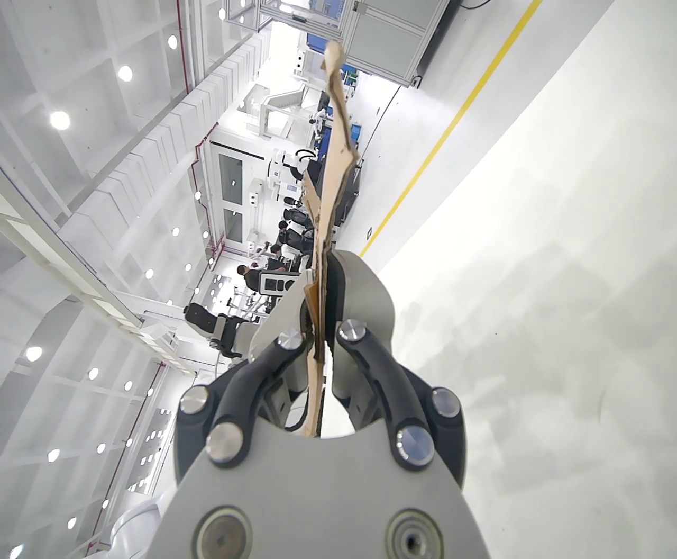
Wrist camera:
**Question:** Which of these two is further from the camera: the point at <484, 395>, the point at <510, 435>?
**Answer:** the point at <484, 395>

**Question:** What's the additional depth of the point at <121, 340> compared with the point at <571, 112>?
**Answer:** 413.4 cm

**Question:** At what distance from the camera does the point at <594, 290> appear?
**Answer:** 16.7 cm

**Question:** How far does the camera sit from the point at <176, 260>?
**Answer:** 575.7 cm

